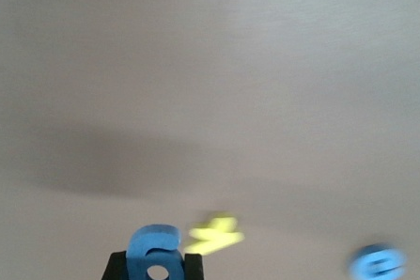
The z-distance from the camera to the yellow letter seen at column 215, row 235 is 25.1 centimeters.
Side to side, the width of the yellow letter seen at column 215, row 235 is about 2.2 centimeters.
